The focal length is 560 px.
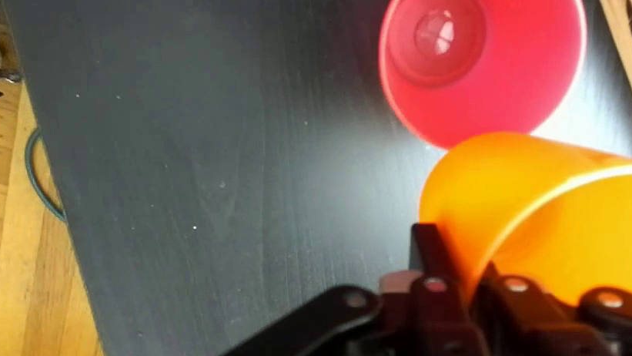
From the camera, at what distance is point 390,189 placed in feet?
1.030

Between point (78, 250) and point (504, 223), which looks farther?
point (78, 250)

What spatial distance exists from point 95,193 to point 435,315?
0.816 ft

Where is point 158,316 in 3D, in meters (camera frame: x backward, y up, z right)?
(-0.337, -0.083, -0.094)

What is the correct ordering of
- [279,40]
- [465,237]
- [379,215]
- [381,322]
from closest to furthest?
[381,322] → [465,237] → [279,40] → [379,215]

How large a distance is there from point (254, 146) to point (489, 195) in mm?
173

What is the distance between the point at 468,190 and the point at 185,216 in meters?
0.192

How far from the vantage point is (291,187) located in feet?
1.028

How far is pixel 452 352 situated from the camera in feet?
0.308

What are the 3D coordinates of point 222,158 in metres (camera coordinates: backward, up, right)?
(-0.308, 0.010, -0.050)

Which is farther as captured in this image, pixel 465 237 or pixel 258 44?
pixel 258 44

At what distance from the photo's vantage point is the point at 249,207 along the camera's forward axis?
1.039 feet

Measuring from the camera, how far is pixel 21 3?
285 mm

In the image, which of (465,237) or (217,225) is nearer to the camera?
(465,237)

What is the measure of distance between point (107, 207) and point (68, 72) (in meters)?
0.074

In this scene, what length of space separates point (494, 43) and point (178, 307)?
0.228 meters

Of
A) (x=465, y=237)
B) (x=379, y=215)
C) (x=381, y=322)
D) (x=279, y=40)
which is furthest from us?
(x=379, y=215)

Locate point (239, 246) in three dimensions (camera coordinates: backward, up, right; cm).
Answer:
(-32.4, -4.0, -4.3)

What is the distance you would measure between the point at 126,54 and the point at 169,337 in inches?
6.53

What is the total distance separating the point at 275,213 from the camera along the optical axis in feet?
1.043

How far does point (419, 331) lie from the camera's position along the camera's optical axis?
10.2 cm

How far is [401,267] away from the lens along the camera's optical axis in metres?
0.329

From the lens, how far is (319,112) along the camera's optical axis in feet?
0.987
